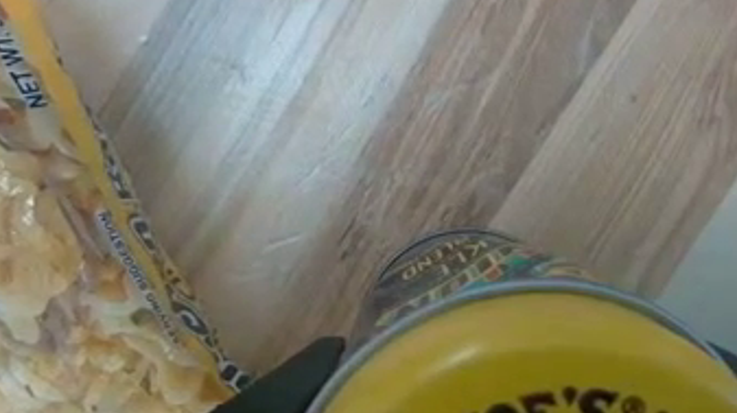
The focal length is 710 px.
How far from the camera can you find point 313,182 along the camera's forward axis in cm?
16.7

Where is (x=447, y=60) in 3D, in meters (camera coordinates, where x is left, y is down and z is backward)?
(-0.018, -0.034, -0.164)

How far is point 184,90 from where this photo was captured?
6.59 inches

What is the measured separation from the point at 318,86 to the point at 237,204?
0.108 ft

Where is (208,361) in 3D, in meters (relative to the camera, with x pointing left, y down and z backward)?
(0.030, 0.030, -0.137)

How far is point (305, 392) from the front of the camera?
84 millimetres

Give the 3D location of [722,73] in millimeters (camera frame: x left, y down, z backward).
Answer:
(-84, -32, -161)

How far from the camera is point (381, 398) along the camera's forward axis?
60mm

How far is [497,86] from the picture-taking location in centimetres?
16.4

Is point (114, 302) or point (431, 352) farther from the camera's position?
point (114, 302)

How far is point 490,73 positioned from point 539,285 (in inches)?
4.16

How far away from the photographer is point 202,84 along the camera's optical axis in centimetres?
16.7

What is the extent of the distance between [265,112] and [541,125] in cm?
6.4

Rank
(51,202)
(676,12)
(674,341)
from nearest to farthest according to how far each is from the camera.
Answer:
1. (674,341)
2. (51,202)
3. (676,12)

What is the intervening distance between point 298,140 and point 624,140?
7.6cm

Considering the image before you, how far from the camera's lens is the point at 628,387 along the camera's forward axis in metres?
0.056

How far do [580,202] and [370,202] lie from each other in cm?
5.0

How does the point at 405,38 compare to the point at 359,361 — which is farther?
the point at 405,38

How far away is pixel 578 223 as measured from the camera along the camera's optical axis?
0.164 metres

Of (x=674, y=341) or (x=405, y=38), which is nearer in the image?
(x=674, y=341)

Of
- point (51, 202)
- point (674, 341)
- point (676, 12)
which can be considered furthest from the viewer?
point (676, 12)

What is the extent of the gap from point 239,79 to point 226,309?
2.08 inches

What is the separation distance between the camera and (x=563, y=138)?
164 mm
